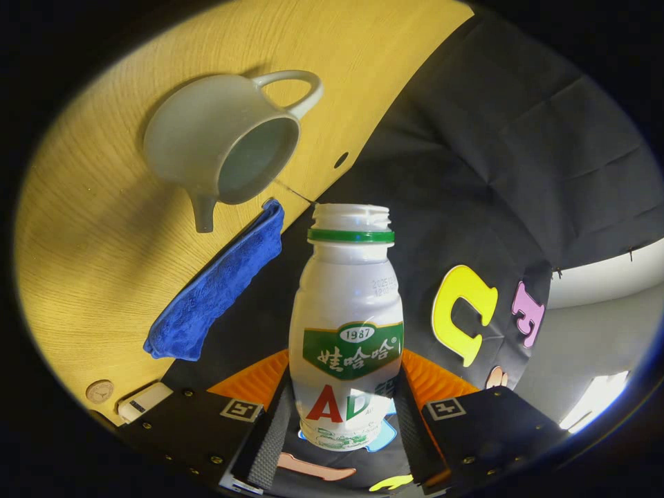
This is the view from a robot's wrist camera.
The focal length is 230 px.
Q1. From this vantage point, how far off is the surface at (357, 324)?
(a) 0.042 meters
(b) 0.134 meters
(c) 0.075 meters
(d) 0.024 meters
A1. (c)

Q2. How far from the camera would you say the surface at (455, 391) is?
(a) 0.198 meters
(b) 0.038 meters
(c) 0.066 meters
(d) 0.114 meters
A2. (c)

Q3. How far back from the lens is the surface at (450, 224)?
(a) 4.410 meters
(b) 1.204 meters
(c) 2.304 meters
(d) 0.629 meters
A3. (d)

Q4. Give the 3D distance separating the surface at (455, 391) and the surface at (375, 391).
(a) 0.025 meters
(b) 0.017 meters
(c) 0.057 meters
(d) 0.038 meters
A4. (d)

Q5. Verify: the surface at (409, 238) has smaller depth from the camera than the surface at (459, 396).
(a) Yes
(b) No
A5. (b)

